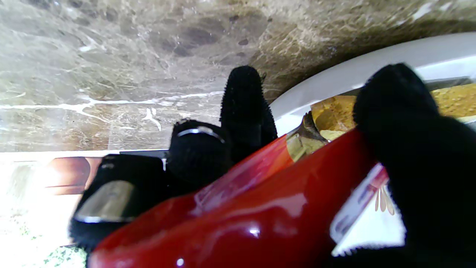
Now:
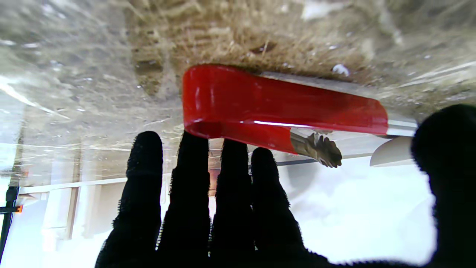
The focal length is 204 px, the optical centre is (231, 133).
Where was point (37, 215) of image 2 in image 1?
out of view
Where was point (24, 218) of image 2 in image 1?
out of view
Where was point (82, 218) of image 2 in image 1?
out of view
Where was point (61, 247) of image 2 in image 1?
out of view
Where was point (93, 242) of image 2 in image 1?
out of view
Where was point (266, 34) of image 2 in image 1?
moved
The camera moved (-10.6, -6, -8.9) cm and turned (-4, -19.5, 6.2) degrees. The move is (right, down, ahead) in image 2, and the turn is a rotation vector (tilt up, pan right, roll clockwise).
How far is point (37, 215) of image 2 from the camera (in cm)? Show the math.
In image 1: out of view, so can't triangulate
Depth by eye ≈ 59.4 cm
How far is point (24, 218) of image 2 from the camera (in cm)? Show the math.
In image 1: out of view, so can't triangulate
Depth by eye ≈ 59.8 cm
